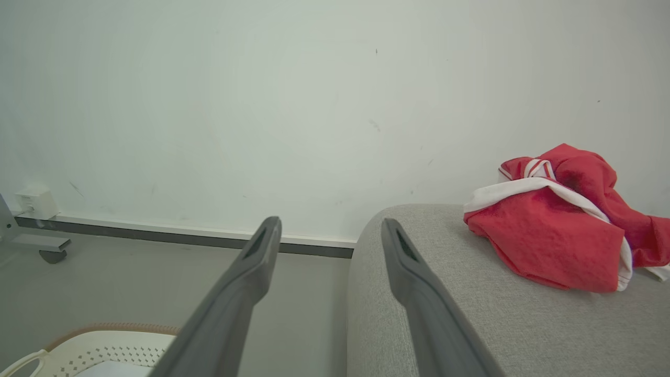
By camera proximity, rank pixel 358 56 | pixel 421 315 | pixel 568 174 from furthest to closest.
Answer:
pixel 358 56
pixel 568 174
pixel 421 315

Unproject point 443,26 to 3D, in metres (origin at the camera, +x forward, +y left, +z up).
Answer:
(0.535, -0.235, 0.387)

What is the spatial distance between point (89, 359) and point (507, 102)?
39.77 inches

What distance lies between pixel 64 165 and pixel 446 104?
1098 millimetres

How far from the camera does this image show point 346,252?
82.6 cm

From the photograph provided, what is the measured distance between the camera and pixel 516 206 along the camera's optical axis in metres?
0.288

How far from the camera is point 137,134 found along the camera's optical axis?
0.680 metres

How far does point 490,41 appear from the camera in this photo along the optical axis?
541 mm

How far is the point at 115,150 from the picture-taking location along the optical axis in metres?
0.702

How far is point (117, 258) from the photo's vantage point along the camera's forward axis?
2.501 ft

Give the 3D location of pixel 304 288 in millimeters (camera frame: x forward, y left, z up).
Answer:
(722, 86, -233)

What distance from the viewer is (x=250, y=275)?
8.0 cm

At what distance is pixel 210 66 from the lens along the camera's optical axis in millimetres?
595

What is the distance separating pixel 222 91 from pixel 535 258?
0.694 metres

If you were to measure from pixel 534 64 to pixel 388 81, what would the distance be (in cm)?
33.1

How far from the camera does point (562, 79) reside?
564 millimetres

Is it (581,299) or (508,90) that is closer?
(581,299)

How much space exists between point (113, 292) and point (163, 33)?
664mm

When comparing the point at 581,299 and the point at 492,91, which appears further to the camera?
the point at 492,91

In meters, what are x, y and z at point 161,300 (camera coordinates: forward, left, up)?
(0.652, 0.452, -0.246)

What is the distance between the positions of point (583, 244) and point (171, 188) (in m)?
0.896

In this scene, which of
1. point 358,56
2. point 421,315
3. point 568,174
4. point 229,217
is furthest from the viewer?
point 229,217

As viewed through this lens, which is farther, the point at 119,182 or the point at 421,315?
the point at 119,182
